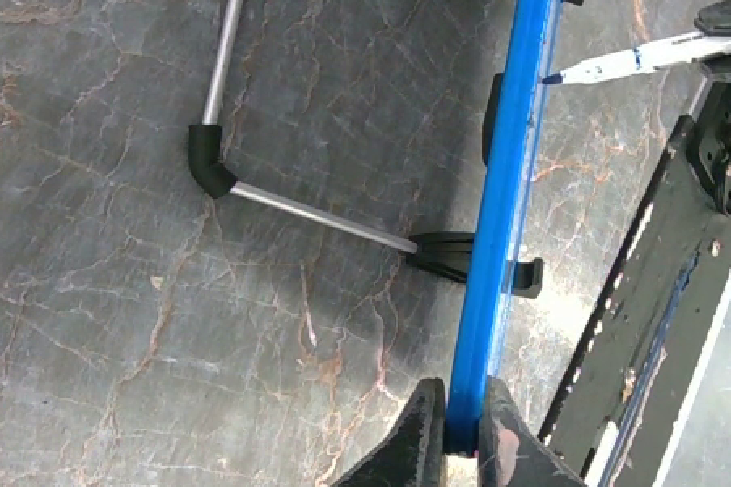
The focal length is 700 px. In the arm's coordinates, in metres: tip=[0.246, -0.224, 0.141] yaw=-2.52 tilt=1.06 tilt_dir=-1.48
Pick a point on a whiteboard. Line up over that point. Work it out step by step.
Whiteboard: at (511, 159)
Going straight down, the gripper lands at: (209, 352)
Gap right in the image ≈ -0.015 m (measured parallel to the ground, though from here the point appears right of the landing spot)
Gap up in the image ≈ 0.044 m
Image right, in the arm's axes = (cos(yaw), sin(yaw)) = (cos(-2.52), sin(-2.52)) = (-0.813, -0.582)
Image up, in the arm's axes = (-sin(yaw), cos(yaw)) = (0.582, -0.813)
Move = gap right × image right + gap up × image up = -0.015 × (-0.813, -0.582) + 0.044 × (0.582, -0.813) = (0.038, -0.027) m
New position = tip + move = (0.246, -0.224) + (0.038, -0.027) = (0.284, -0.251) m
Length of the move = √(0.038² + (-0.027)²) = 0.047 m
Lined up before the move (within 0.02 m)? 0.047 ≥ 0.02, so no
